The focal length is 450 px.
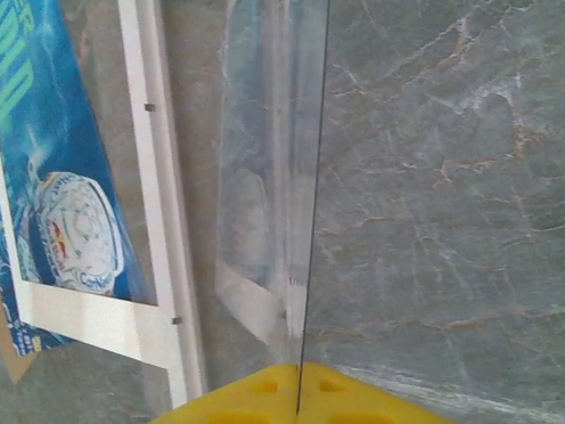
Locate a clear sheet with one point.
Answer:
(275, 177)

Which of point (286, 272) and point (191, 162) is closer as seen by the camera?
point (286, 272)

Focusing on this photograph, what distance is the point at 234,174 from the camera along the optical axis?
0.895 ft

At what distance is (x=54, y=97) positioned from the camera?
0.395 meters

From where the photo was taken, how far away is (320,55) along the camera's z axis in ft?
0.735

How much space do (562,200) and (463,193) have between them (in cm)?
3.7

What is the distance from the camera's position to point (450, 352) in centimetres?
20.0

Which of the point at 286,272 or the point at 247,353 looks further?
the point at 247,353

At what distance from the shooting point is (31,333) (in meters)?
0.503

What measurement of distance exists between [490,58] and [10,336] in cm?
59.6

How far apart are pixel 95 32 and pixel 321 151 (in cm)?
22.2

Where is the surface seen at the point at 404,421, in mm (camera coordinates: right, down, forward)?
(19, 32, 67)

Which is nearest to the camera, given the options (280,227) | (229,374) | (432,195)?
(432,195)

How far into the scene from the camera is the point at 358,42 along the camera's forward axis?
0.208 meters

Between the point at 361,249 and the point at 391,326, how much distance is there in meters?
0.041

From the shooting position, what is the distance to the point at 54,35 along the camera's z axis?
38.0cm

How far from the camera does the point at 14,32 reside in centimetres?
42.2

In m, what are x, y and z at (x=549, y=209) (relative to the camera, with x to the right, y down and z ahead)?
(0.103, -0.001, 0.167)
